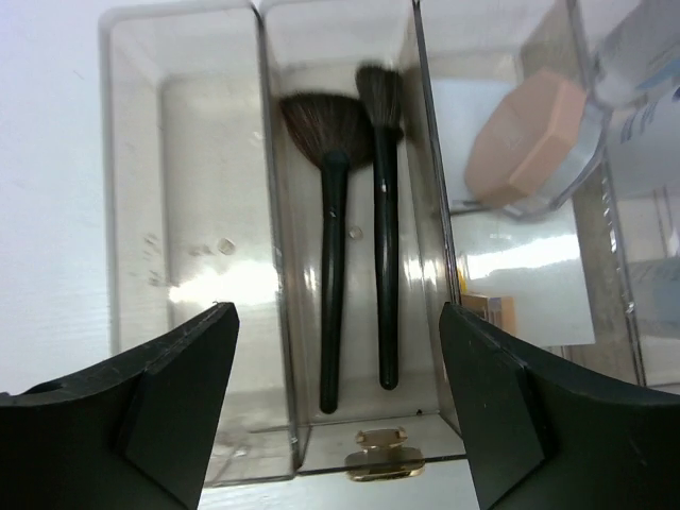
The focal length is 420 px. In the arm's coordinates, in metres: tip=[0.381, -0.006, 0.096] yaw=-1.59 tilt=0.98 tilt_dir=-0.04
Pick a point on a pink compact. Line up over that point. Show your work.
Pink compact: pixel (526, 143)
Spot straight below the gripper: (335, 309)
Error right in the image ≈ 0.083 m
Error up in the image ≈ 0.072 m
Image right, in the arm's axes = (cos(yaw), sin(yaw)) = (cos(-1.59), sin(-1.59)) = (-0.019, -1.000)
Image up, in the arm's axes = (-sin(yaw), cos(yaw)) = (1.000, -0.019)
Move = error right · image right + error up · image up = 0.083 · (-0.019, -1.000) + 0.072 · (1.000, -0.019) = (0.070, -0.084) m
Target = tip + move = (0.381, -0.006) + (0.070, -0.084) = (0.451, -0.090) m
Length of the move = √(0.070² + (-0.084)²) = 0.109 m
Lined up already (within 0.02 m)? 0.109 ≥ 0.02, so no
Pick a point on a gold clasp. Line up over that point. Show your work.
Gold clasp: pixel (377, 460)
Spot straight below the gripper: (335, 309)
Error right in the image ≈ 0.019 m
Error up in the image ≈ -0.069 m
Image right, in the arm's axes = (cos(yaw), sin(yaw)) = (cos(-1.59), sin(-1.59)) = (-0.019, -1.000)
Image up, in the arm's axes = (-sin(yaw), cos(yaw)) = (1.000, -0.019)
Move = error right · image right + error up · image up = 0.019 · (-0.019, -1.000) + (-0.069) · (1.000, -0.019) = (-0.069, -0.018) m
Target = tip + move = (0.381, -0.006) + (-0.069, -0.018) = (0.312, -0.024) m
Length of the move = √((-0.069)² + (-0.018)²) = 0.071 m
Lined up already (within 0.02 m)? 0.071 ≥ 0.02, so no
